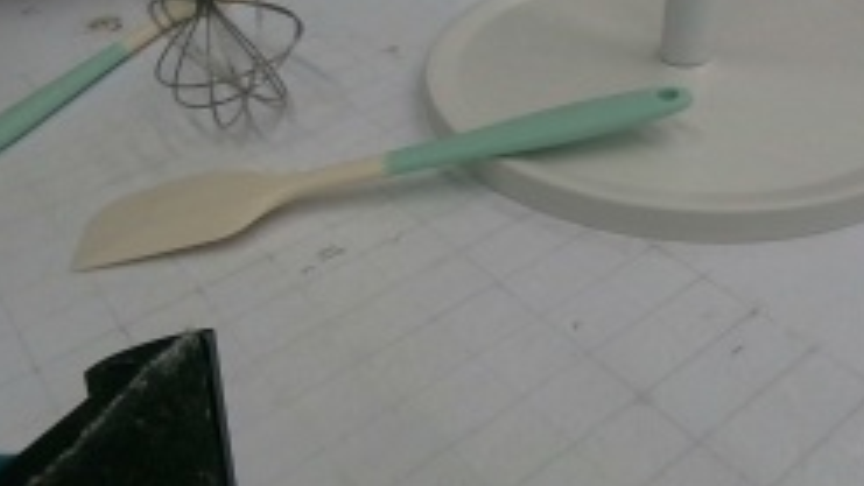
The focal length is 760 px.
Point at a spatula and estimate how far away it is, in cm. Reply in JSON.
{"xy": [180, 215], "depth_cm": 25.3}
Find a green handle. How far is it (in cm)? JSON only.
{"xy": [585, 120], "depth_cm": 24.9}
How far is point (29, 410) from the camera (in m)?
0.200
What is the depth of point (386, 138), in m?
0.290
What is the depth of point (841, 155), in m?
0.249
